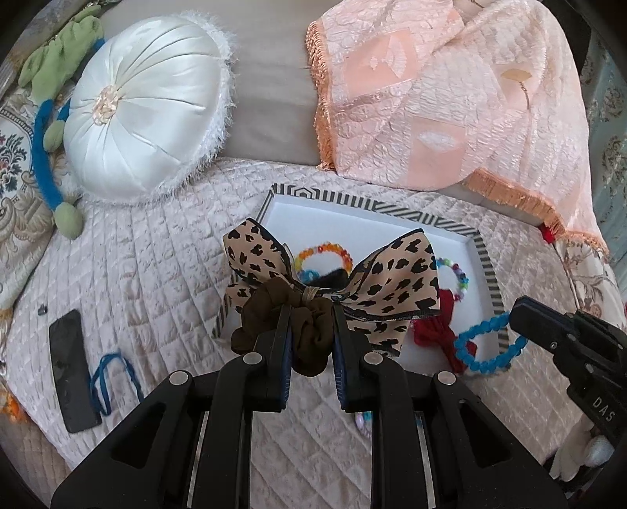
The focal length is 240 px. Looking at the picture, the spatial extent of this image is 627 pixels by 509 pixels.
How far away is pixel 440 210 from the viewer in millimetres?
402

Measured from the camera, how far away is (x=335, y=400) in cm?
20.1

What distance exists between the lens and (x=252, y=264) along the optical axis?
14.8 cm

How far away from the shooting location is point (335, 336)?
0.315ft

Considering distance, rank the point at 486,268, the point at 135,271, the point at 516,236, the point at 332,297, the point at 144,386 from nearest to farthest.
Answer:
the point at 332,297 → the point at 144,386 → the point at 135,271 → the point at 486,268 → the point at 516,236

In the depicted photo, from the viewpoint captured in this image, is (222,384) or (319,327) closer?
(222,384)

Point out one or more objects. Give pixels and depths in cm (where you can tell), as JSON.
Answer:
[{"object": "black phone", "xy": [73, 368]}, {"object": "white round cushion", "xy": [145, 129], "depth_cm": 26.1}, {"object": "leopard-print bow", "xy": [392, 282], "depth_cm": 12.3}, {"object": "white striped-rim tray", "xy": [376, 208], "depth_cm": 33.2}]

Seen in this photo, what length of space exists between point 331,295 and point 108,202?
433mm

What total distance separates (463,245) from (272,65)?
0.453 metres

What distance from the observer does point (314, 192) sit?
1.082ft

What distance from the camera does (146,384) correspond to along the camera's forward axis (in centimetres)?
17.3

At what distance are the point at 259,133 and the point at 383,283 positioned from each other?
424 mm

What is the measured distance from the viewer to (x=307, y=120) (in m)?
0.395

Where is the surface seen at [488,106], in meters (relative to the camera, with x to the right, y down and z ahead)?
(0.319, -0.271, 0.281)

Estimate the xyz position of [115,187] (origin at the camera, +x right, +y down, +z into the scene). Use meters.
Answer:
(-0.321, -0.115, 0.291)

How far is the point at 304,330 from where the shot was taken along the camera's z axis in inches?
4.34

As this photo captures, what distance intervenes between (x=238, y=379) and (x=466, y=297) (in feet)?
1.051

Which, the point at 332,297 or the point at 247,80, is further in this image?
the point at 247,80
